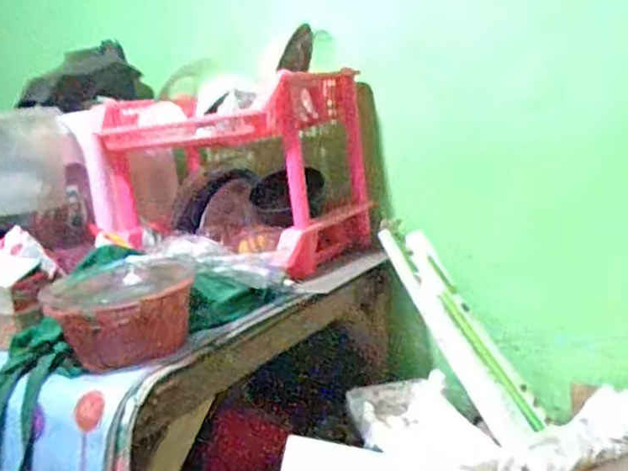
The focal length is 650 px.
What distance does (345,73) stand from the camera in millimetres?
1246

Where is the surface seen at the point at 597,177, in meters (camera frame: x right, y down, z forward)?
(0.522, -0.108, 1.218)

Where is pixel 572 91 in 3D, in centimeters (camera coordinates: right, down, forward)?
(47.3, -26.5, 121.1)

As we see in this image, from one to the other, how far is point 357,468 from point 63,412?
0.40 m

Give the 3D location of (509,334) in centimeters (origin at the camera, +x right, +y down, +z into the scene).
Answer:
(38.8, 19.6, 130.3)

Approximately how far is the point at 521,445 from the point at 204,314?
59.3cm

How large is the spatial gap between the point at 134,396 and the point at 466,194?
0.80m

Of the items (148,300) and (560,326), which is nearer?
(148,300)

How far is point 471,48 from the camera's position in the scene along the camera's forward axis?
1.29 meters

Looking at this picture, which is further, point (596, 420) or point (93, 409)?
point (596, 420)

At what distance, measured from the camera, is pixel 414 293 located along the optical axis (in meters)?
1.20

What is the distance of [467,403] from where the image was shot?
119.6 centimetres

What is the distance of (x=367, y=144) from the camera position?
1.31 m

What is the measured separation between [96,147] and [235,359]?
1.869 feet

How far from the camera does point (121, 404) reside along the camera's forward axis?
30.45 inches

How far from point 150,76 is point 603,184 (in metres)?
1.03

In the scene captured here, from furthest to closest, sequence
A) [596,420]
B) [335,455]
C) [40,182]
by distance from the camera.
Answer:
[40,182] > [596,420] > [335,455]

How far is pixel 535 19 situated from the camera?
123.5cm

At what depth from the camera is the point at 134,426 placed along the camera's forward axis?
2.551ft

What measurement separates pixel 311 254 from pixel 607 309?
0.56 metres

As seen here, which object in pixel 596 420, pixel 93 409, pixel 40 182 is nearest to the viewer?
pixel 93 409

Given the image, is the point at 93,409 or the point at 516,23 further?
the point at 516,23

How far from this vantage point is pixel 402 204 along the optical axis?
4.358ft
